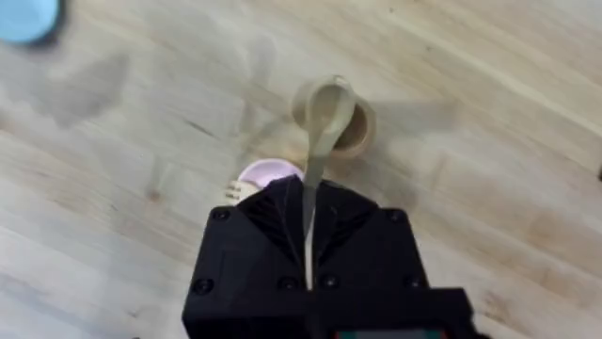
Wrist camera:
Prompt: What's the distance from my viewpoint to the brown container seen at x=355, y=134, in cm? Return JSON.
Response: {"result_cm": 27.8}

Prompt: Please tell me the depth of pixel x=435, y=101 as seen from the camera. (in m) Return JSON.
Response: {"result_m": 0.361}

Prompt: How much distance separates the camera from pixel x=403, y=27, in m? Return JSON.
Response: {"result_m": 0.354}

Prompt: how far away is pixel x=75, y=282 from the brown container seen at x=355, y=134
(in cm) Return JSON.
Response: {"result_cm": 33.4}

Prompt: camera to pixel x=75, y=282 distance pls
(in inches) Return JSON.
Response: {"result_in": 14.4}

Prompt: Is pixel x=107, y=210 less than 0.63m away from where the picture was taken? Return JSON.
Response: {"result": true}

